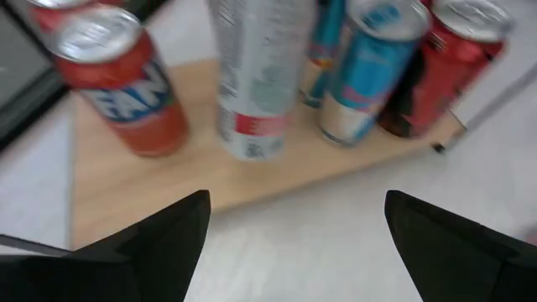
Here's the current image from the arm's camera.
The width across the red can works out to 6 centimetres.
